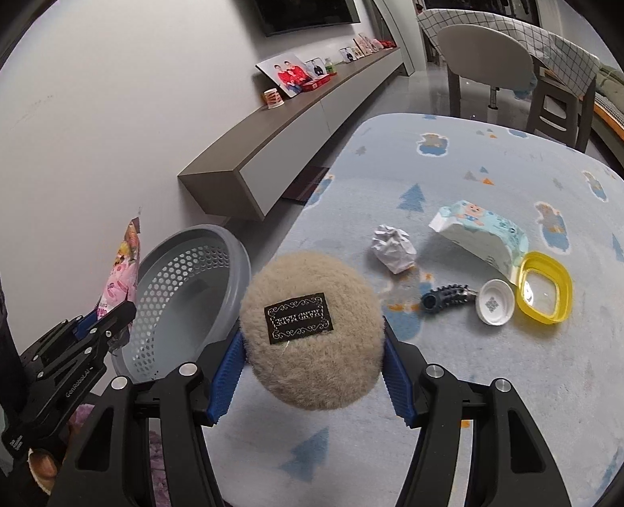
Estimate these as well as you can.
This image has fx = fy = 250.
What distance is the white cap located at [496, 303] from the camera at?
Approx. 17.4 cm.
Say whether the basket located at [186, 281] sits closer to the lens than the round beige plush pouch located at [314, 329] does. Yes or no?
No.
The crumpled paper ball located at [394, 247] and point [451, 297]: which is further from the camera?
The crumpled paper ball located at [394, 247].
How far is it from point [440, 382] over to the white cap located at [496, 303]?
Approx. 16.7 cm.
